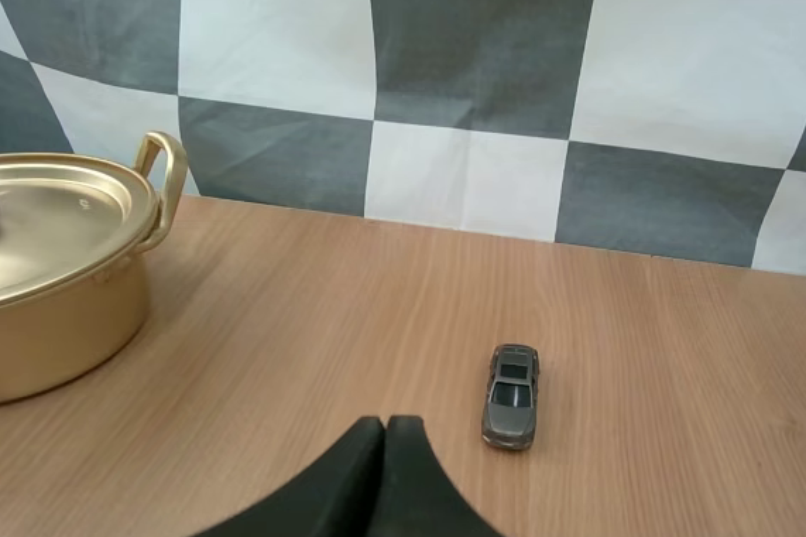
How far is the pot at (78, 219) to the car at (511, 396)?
25.2 centimeters
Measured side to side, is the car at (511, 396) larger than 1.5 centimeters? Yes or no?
yes
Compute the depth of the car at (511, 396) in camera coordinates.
27.5 centimeters
